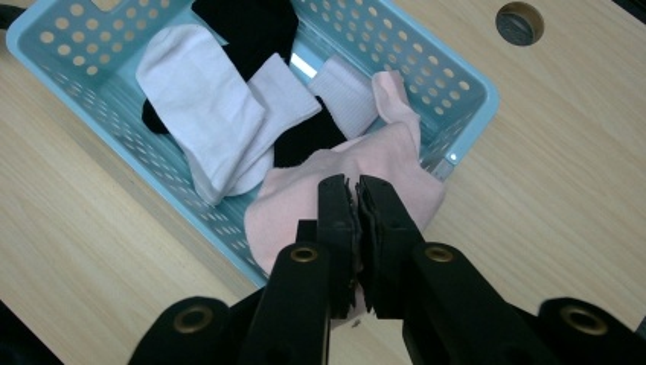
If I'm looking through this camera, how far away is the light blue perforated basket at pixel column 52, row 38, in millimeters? 249 millimetres
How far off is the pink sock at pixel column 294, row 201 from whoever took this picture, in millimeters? 136 millimetres
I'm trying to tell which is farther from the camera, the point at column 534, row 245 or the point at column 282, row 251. the point at column 534, row 245
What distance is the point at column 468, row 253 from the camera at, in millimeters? 295 millimetres
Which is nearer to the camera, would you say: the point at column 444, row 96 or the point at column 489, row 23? the point at column 444, row 96
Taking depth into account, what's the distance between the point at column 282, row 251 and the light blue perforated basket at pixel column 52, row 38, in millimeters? 291 millimetres
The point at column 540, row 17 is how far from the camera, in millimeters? 333 millimetres
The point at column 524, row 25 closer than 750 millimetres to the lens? yep
